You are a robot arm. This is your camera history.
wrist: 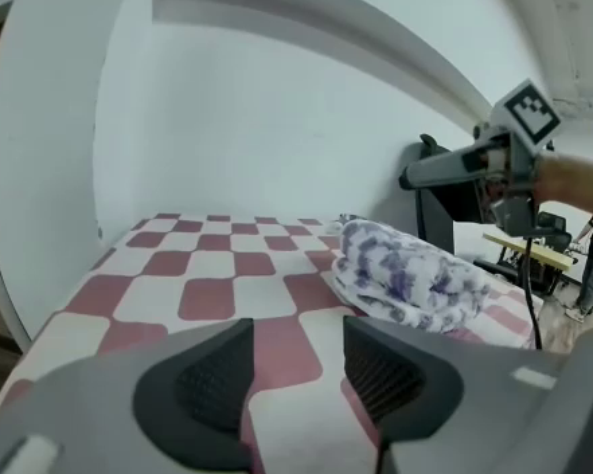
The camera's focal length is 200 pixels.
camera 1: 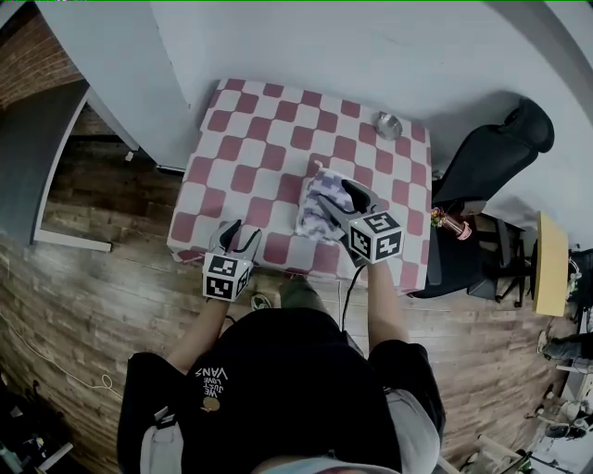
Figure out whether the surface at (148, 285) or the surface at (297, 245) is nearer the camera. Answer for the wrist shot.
the surface at (148, 285)

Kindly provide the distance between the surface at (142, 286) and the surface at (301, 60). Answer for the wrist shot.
about 28.6 inches

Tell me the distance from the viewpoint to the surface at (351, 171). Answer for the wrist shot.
about 28.5 inches

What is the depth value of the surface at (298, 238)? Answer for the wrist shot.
about 19.1 inches

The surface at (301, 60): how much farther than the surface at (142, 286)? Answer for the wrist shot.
about 11.4 inches

